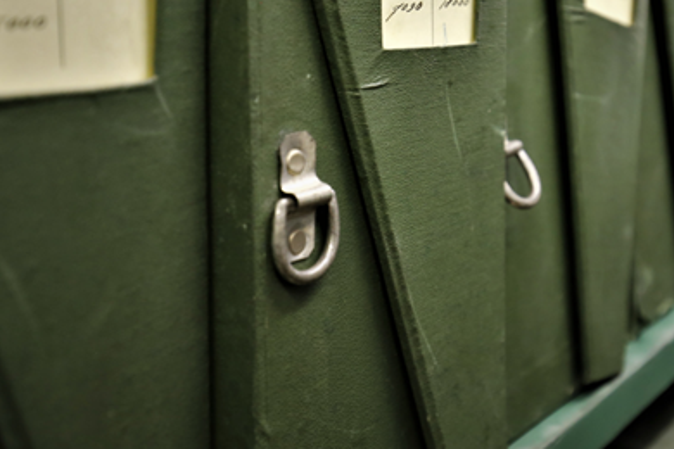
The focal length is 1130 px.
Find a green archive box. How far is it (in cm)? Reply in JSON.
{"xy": [597, 35], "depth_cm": 66.2}
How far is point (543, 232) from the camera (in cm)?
64.7
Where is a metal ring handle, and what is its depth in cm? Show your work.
Pixel: (284, 251)
Endpoints: (296, 202), (299, 284)
Size in pixels = √((299 − 296)² + (284 − 202)²) = 82 px
Real size ≈ 3.3 cm
Distance = focal length × real size ÷ size in pixels = 1130 × 3.3 ÷ 82 = 45.5 cm
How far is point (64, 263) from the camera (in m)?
0.424
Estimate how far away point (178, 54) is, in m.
0.462
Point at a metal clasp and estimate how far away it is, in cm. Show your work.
Pixel: (301, 211)
Endpoints: (299, 132), (303, 284)
Size in pixels = √((303 − 299)² + (284 − 132)²) = 152 px
Real size ≈ 6.4 cm
Distance = focal length × real size ÷ size in pixels = 1130 × 6.4 ÷ 152 = 47.6 cm
